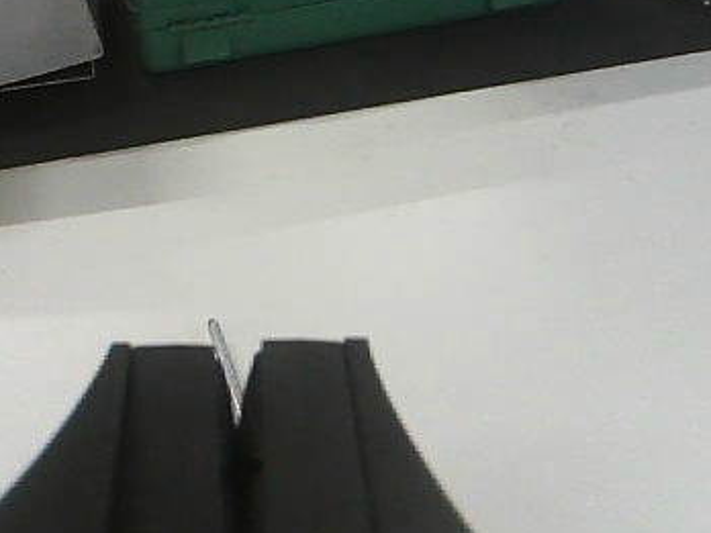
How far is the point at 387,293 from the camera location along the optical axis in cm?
54.1

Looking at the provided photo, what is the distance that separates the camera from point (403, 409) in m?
0.460

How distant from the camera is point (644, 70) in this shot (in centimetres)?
78.7

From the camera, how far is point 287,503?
3.52 inches

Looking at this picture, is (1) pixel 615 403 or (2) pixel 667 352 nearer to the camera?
(1) pixel 615 403

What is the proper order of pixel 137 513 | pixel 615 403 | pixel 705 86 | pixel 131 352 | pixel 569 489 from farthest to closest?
pixel 705 86, pixel 615 403, pixel 569 489, pixel 131 352, pixel 137 513

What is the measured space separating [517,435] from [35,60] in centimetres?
39.9

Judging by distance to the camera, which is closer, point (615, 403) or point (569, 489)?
point (569, 489)

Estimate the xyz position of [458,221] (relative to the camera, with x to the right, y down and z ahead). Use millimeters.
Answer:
(60, -27, 603)

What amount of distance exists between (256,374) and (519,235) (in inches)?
19.00

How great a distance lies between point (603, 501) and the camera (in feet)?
1.351

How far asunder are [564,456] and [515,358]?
2.62 inches

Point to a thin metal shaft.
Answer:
(219, 346)

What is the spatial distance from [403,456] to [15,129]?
0.660m

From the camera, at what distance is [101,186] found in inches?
26.17

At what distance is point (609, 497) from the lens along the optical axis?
1.358 feet

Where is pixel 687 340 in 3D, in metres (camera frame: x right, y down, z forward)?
(0.152, 0.032, 0.496)

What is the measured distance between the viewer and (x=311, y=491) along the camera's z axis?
91mm
